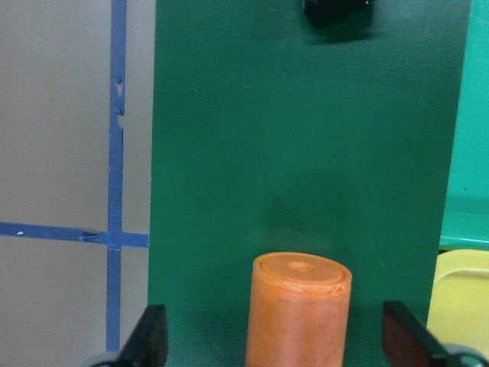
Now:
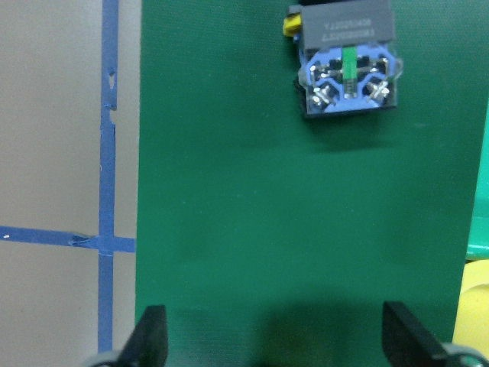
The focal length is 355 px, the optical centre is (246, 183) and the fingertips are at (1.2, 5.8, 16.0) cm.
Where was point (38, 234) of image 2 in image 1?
[50, 230]
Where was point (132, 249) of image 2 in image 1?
[140, 244]
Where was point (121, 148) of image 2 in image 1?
[129, 151]
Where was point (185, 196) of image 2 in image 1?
[197, 186]
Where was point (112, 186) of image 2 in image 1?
[120, 185]
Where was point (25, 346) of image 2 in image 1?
[36, 338]
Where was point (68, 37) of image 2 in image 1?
[78, 47]
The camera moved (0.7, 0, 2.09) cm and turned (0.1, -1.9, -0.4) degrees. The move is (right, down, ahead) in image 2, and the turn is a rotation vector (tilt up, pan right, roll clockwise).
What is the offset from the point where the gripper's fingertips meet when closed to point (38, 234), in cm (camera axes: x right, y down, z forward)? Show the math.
Match in image 1: (50, 230)
Lens distortion: small
Without the rotation = (50, 230) rotated by (-0.1, 1.9, 0.4) degrees = (65, 228)
Parallax in x = 65 − 38 = 27 px
Pixels from centre = 65 − 246 = -181 px
Depth = (focal length × move right − pixels from centre × move ahead) ÷ parallax = (355 × 0.7 − (-181) × 2.09) ÷ 27 = (248.5 − (-378.29)) ÷ 27 = 626.79 ÷ 27 = 23.2 cm
Right of the camera = (x − centre x) × depth ÷ focal length = (38 − 246) × 23.2 ÷ 355 = -13.6 cm
Down from the camera = (y − centre y) × depth ÷ focal length = (234 − 183) × 23.2 ÷ 355 = 3.3 cm
From the fingertips = (right, down, depth) − fingertips = (-13.6, 3.3, 23.2) − (1.2, 5.8, 16.0) = (-14.8, -2.5, 7.2) cm
Between the fingers? no
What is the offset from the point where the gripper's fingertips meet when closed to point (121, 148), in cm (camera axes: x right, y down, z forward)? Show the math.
Match in image 1: (129, 151)
Lens distortion: small
Without the rotation = (129, 151) rotated by (-0.1, 1.9, 0.4) degrees = (142, 151)
Parallax in x = 142 − 121 = 21 px
Pixels from centre = 142 − 246 = -104 px
Depth = (focal length × move right − pixels from centre × move ahead) ÷ parallax = (355 × 0.7 − (-104) × 2.09) ÷ 21 = (248.5 − (-217.36)) ÷ 21 = 465.86 ÷ 21 = 22.2 cm
Right of the camera = (x − centre x) × depth ÷ focal length = (121 − 246) × 22.2 ÷ 355 = -7.8 cm
Down from the camera = (y − centre y) × depth ÷ focal length = (148 − 183) × 22.2 ÷ 355 = -2.2 cm
From the fingertips = (right, down, depth) − fingertips = (-7.8, -2.2, 22.2) − (1.2, 5.8, 16.0) = (-9.0, -8.0, 6.2) cm
Between the fingers? no
